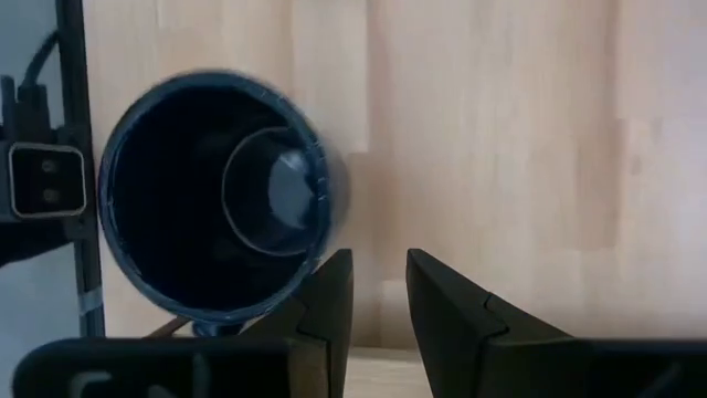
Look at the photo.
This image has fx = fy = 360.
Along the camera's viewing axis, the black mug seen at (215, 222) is 212 millimetres out.
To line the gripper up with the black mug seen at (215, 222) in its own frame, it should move 91 millimetres to the left and 31 millimetres down.
